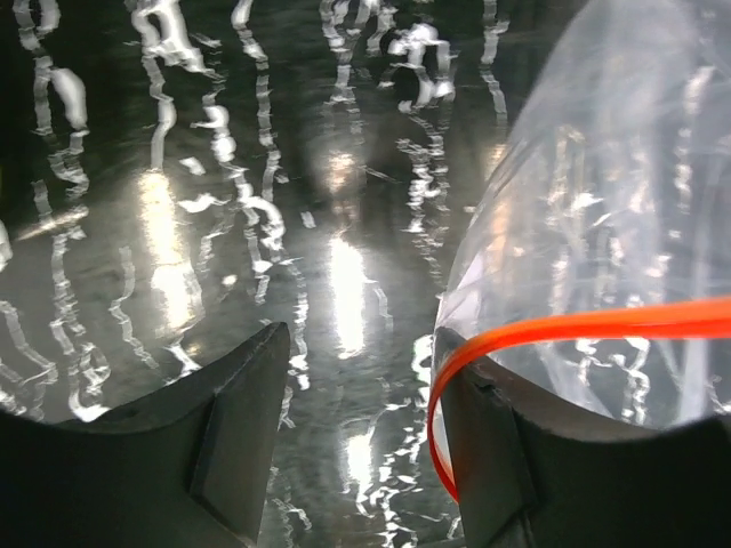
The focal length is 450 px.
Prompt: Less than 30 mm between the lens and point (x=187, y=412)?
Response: no

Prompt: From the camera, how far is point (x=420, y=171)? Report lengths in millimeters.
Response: 268 mm

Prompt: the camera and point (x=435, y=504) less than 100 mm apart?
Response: no

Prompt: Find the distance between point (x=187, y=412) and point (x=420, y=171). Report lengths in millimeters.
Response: 221 mm

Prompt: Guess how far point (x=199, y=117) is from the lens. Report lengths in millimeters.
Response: 234 mm

